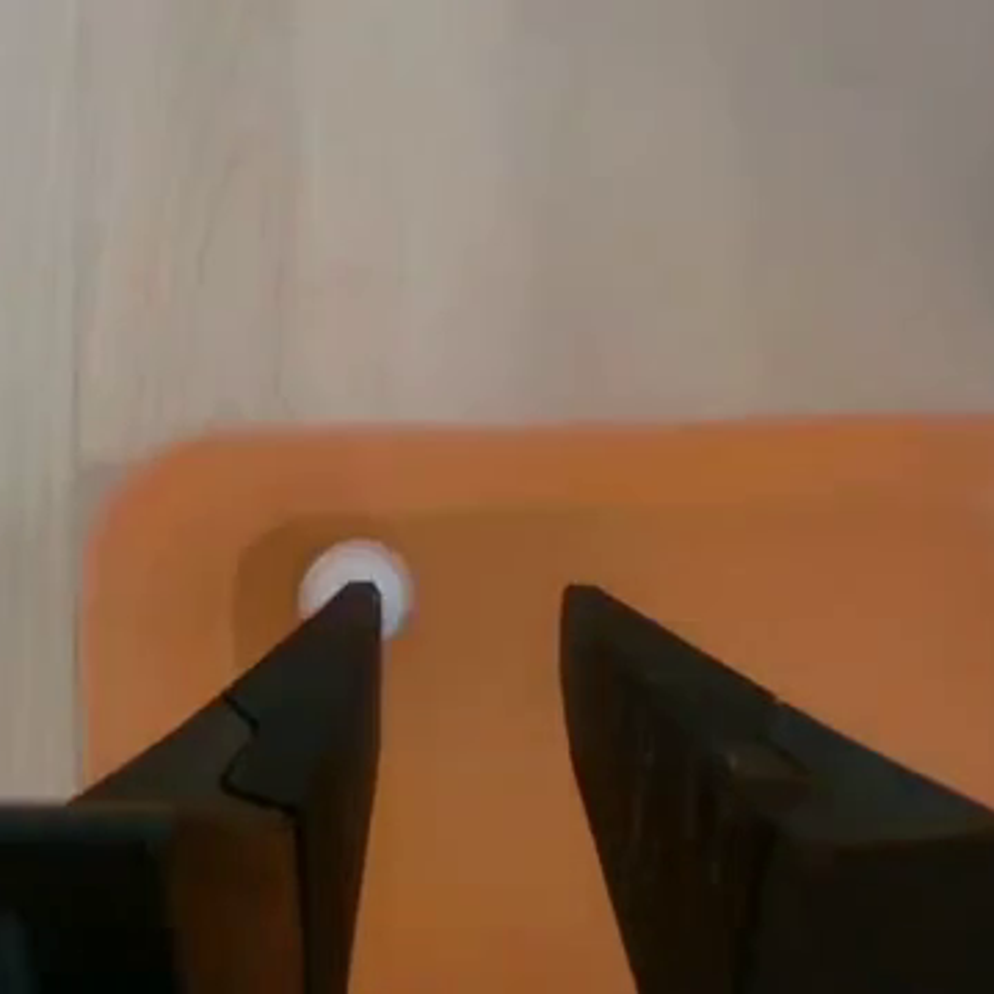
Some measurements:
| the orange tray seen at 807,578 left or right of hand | right |
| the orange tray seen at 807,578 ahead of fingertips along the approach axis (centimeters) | 7.7 |
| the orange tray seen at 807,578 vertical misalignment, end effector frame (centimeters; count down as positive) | 2.7 |
